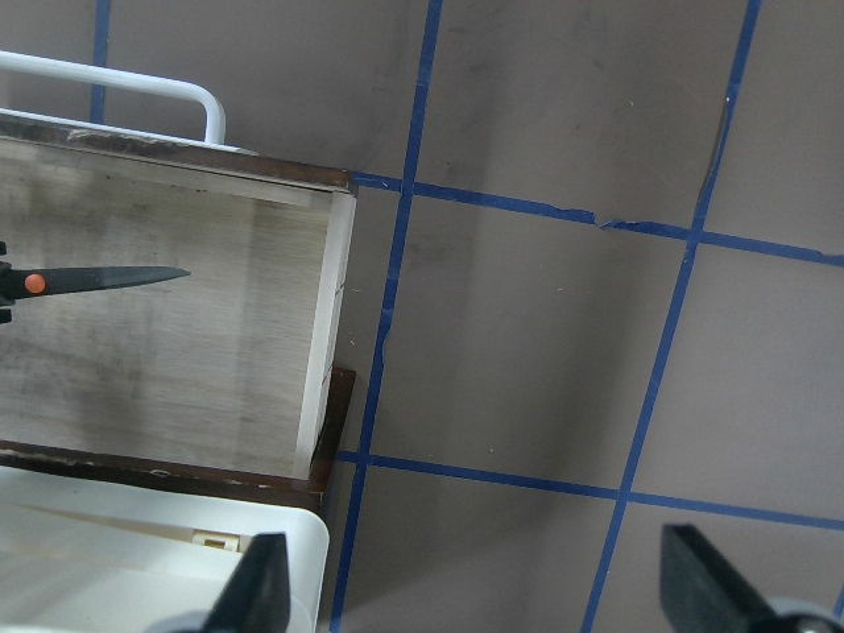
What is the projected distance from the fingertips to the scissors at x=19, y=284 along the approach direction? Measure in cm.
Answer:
About 16.4 centimeters along the axis.
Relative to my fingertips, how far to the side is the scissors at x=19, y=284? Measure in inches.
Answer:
From here, 8.8 inches to the left.
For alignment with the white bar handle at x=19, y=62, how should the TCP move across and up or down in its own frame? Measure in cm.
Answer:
Go 23.0 centimeters to the left and 17.9 centimeters up.
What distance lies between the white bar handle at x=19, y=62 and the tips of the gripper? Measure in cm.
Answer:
My estimate: 34.3 centimeters.
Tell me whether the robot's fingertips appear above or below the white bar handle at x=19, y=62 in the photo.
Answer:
In the photo, the robot's fingertips are below the white bar handle at x=19, y=62.
